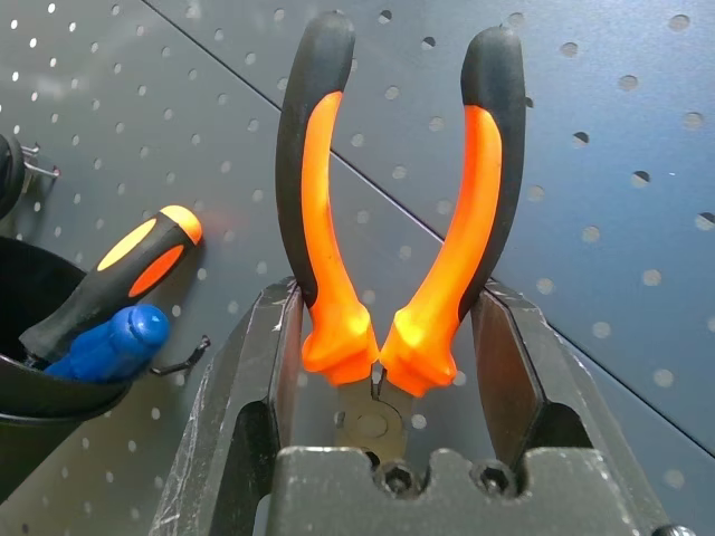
* **depth of the orange-and-black-handled pliers seen at (323, 229):** 0.115 m.
* **depth of the point at (451, 465):** 0.066 m.
* **depth of the point at (610, 49):** 0.162 m.
